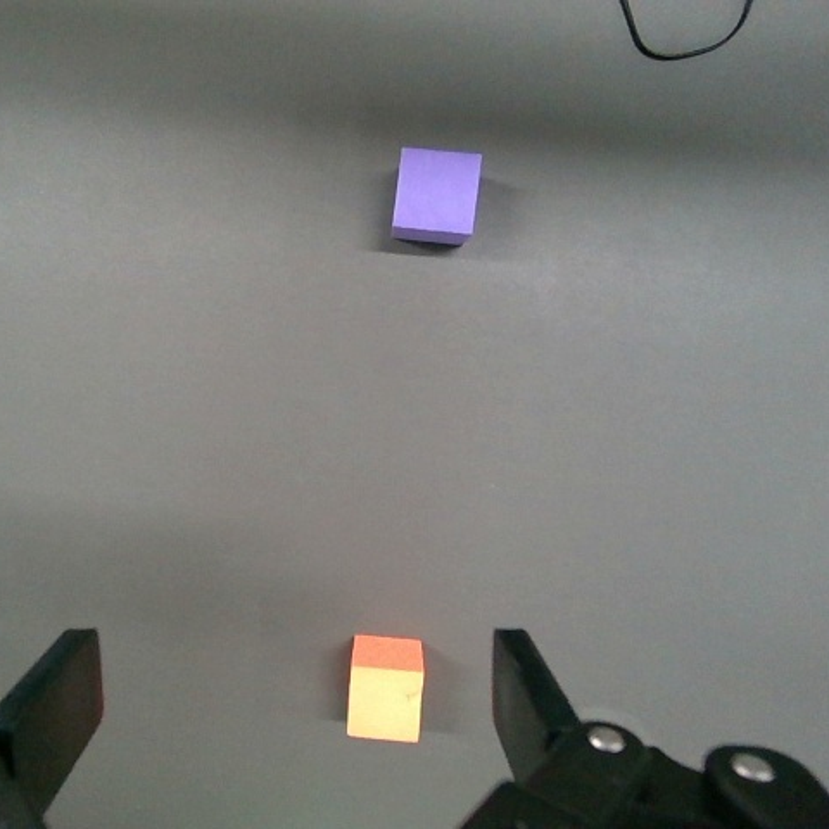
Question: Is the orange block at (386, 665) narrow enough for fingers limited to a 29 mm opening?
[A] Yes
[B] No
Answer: B

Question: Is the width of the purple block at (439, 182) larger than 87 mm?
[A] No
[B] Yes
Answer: A

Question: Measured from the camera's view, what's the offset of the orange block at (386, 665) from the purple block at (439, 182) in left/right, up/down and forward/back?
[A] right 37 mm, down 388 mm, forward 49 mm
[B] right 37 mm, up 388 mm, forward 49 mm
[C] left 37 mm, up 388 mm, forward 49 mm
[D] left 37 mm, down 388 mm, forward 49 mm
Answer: D

